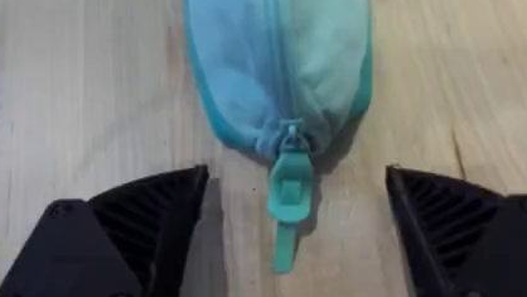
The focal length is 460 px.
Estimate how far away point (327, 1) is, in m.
0.187
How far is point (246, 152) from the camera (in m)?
0.226
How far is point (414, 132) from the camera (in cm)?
22.2
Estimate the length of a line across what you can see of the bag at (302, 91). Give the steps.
Real span ≈ 7.8 cm
Edge pixels: (200, 94), (369, 90)
Span in the image = √((369 - 200)² + (94 - 90)²) = 169 px
